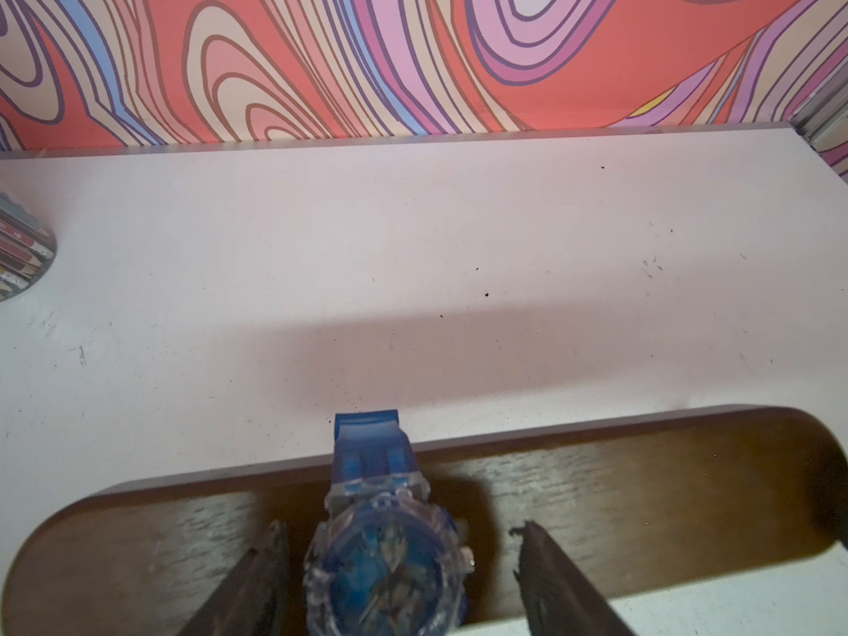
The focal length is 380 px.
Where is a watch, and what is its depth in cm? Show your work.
Location: (388, 564)
Endpoints: (316, 531), (473, 561)
Apparent span = sqrt((473 - 316)^2 + (561 - 531)^2) = 160 px
Physical span: about 3.7 cm
Distance = focal length * physical span / apparent span = 380 * 3.7 / 160 = 8.8 cm
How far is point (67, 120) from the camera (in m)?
0.375
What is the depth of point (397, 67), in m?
0.395
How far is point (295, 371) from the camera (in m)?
0.286
